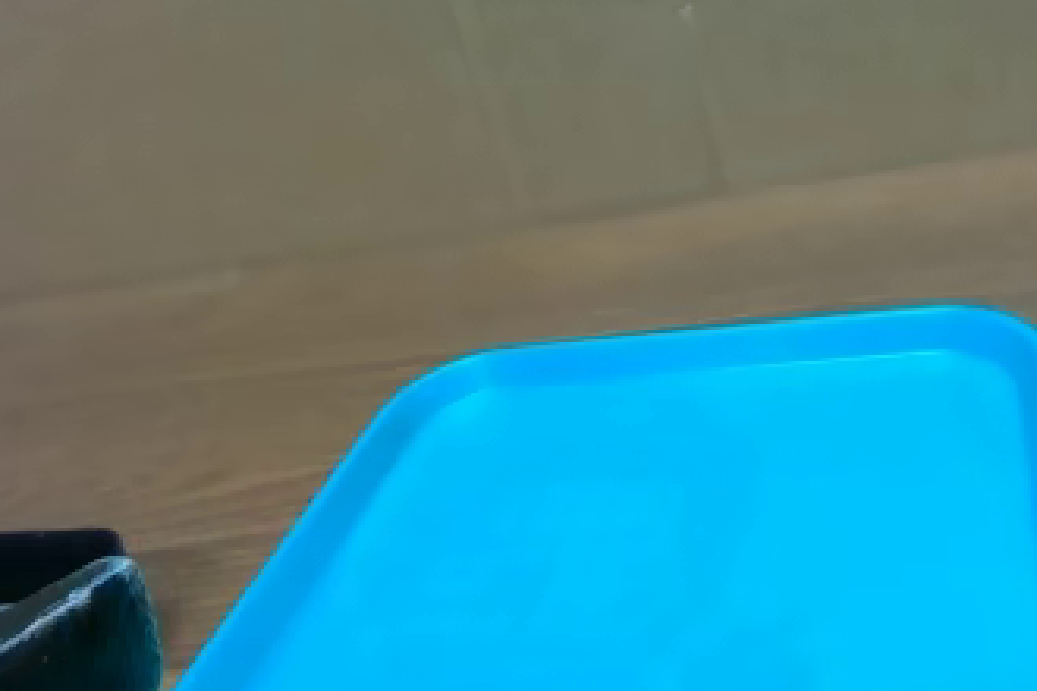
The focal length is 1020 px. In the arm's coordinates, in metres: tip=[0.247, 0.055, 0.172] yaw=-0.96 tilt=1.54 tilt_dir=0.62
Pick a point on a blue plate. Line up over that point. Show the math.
Blue plate: at (680, 576)
Where the gripper would land: below the image
Gap right in the image ≈ -0.037 m
Gap up in the image ≈ 0.197 m
Image right, in the arm's axes = (cos(yaw), sin(yaw)) = (cos(-0.96), sin(-0.96)) = (0.574, -0.819)
Image up, in the arm's axes = (-sin(yaw), cos(yaw)) = (0.819, 0.574)
Move = gap right × image right + gap up × image up = -0.037 × (0.574, -0.819) + 0.197 × (0.819, 0.574) = (0.140, 0.143) m
Goal = tip + move = (0.247, 0.055) + (0.140, 0.143) = (0.387, 0.198) m
Distance to move = √(0.140² + 0.143²) = 0.200 m
Lined up already (within 0.02 m)? 0.200 ≥ 0.02, so no
